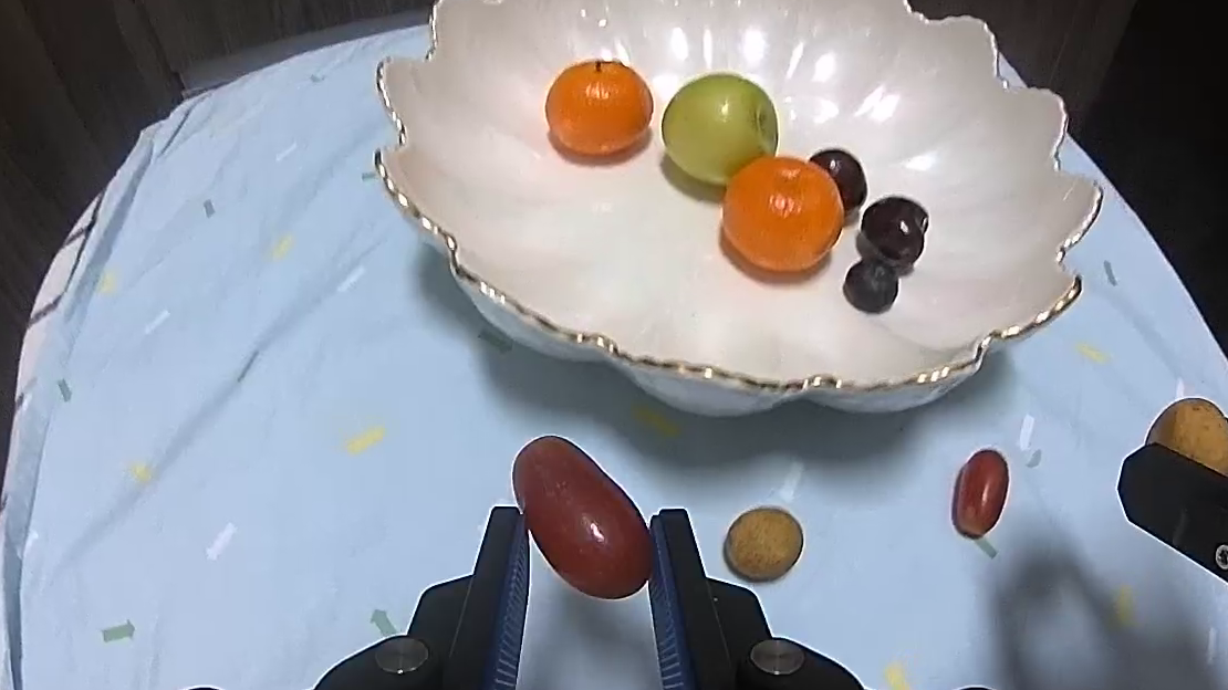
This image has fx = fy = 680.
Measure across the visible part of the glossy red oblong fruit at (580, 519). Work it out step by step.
Real size ≈ 3.5 cm
Endpoints: (527, 445), (634, 594)
Size in the image = √((634 − 527)² + (594 − 445)²) = 183 px
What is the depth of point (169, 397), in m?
0.236
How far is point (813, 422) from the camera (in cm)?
22.9
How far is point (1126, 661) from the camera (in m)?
0.163
